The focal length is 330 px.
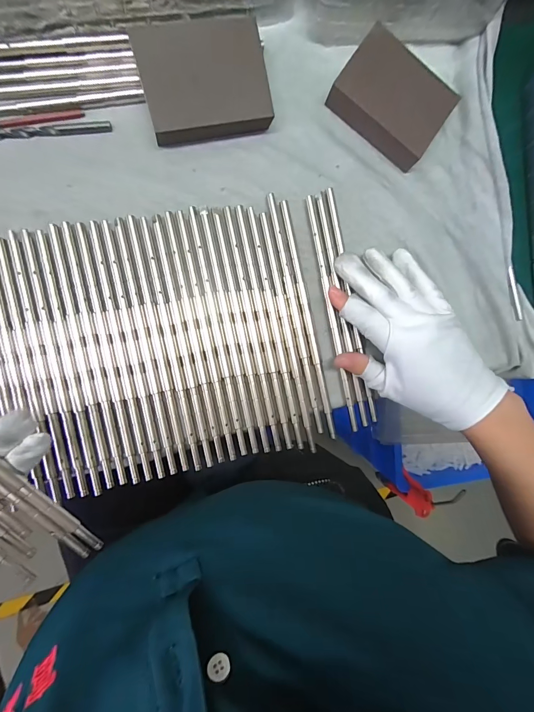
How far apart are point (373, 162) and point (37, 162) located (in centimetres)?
28.4

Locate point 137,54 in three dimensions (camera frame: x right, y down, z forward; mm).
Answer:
(-96, -224, 246)

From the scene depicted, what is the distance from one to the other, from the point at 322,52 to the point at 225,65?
0.329ft

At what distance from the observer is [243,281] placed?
287 mm

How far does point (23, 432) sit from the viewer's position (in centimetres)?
18.8

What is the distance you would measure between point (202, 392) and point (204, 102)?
0.769ft

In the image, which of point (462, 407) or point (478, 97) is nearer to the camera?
point (462, 407)

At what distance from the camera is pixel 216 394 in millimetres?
285

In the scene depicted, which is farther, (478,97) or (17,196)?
(478,97)

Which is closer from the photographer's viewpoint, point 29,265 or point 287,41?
point 29,265

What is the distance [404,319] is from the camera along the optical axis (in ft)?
0.88

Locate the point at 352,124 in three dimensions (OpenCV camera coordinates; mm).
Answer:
(76, -207, 297)

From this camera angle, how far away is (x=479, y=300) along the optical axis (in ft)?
1.04

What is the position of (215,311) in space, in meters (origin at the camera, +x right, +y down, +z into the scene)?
(-0.044, -0.038, 0.284)

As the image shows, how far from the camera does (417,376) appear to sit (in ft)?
0.87

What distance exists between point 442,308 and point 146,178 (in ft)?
0.89

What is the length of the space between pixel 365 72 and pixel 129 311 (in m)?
0.28

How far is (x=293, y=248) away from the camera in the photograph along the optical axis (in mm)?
293

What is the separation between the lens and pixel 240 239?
286mm

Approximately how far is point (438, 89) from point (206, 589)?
1.381ft

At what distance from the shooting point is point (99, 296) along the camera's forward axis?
0.887ft
